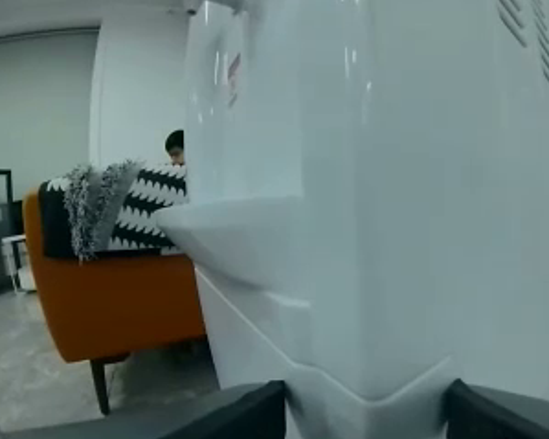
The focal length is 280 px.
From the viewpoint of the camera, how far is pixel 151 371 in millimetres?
796

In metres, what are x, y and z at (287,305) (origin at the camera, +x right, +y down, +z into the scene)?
(0.003, 0.028, 0.090)

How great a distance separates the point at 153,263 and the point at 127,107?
2780 mm

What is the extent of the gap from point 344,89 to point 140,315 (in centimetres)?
69.1

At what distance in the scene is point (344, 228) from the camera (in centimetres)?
6.6

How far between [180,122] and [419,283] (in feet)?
10.569

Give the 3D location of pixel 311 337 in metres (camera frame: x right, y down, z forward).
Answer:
(0.010, 0.036, 0.081)

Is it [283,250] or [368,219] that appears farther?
[283,250]

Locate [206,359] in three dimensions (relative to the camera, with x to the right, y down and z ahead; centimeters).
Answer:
(-23.6, 43.4, 85.6)

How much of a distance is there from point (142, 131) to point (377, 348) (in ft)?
10.603

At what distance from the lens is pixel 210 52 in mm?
297

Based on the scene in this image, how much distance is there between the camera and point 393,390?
2.47 inches

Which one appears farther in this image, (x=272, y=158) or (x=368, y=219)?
(x=272, y=158)

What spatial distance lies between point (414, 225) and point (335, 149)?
0.028 metres

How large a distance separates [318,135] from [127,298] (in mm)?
664

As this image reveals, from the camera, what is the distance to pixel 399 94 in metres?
0.064

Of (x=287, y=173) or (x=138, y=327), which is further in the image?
(x=138, y=327)

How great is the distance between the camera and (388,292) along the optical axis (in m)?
0.063

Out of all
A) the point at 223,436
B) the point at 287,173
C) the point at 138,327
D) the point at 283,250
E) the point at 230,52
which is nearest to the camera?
the point at 223,436

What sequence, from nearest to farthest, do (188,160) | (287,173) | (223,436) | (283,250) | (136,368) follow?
1. (223,436)
2. (283,250)
3. (287,173)
4. (188,160)
5. (136,368)

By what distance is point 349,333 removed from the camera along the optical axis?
0.215 ft

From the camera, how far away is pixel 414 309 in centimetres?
6.4

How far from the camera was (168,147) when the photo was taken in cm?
196.4
